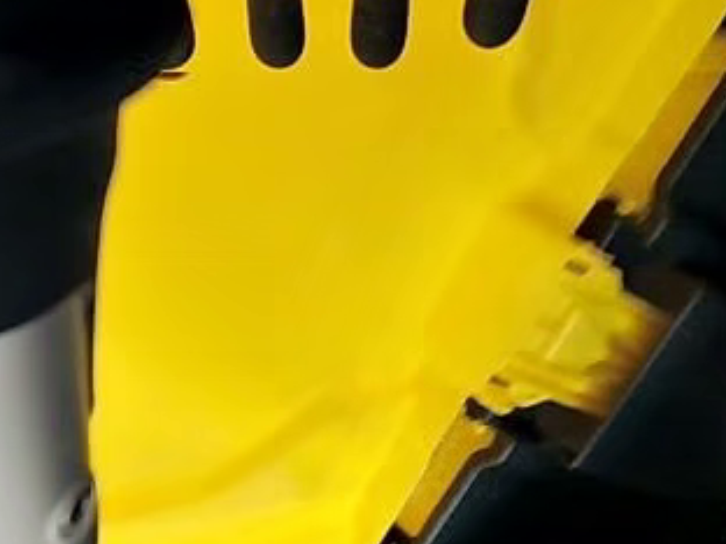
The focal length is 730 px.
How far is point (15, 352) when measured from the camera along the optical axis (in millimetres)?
72

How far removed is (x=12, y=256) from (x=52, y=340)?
1.3 centimetres

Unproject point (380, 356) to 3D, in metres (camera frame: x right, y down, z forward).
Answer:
(0.007, 0.038, 0.349)

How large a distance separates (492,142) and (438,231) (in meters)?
0.05

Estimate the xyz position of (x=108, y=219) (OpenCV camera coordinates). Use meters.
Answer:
(-0.077, -0.016, 0.214)

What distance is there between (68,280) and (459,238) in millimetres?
273

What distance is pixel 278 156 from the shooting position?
245 mm

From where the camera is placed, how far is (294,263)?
0.28 metres

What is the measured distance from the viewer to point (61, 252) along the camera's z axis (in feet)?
0.23

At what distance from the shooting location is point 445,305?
1.184 ft

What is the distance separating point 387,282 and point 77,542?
24.1 cm

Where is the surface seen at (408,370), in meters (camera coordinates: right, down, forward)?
(0.021, 0.047, 0.369)

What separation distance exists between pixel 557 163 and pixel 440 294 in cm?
7.8

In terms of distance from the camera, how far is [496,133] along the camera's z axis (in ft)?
0.97

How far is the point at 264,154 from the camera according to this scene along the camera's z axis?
241 mm

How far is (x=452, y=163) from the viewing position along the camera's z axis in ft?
0.96

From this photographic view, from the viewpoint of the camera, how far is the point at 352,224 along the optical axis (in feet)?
0.93
